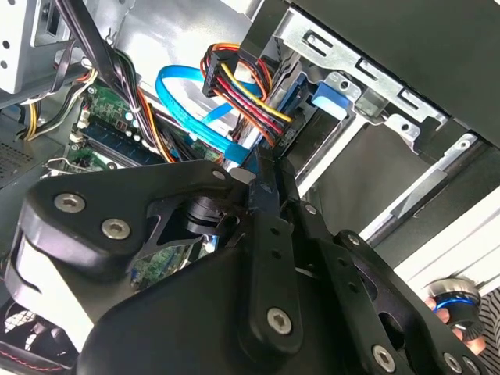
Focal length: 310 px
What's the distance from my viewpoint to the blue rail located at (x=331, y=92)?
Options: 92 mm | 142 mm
142 mm
